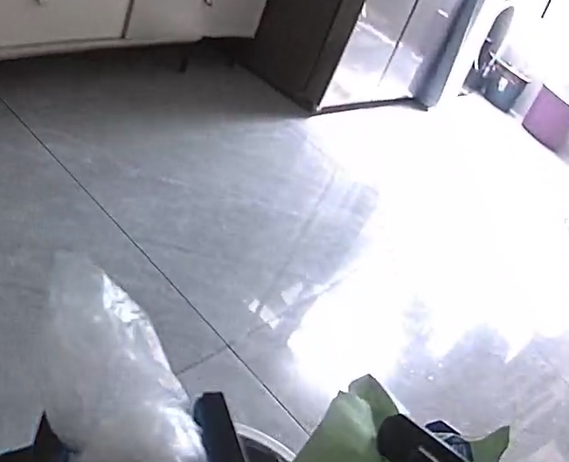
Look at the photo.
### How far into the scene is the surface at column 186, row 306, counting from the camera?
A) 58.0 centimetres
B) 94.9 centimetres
B

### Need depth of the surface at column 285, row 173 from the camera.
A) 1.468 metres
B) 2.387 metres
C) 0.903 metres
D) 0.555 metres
A

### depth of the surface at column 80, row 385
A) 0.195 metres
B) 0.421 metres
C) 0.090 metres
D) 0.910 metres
C

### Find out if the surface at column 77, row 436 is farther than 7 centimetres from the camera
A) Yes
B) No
A

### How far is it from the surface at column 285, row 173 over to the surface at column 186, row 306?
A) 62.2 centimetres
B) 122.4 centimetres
A

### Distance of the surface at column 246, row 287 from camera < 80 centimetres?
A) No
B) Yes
A

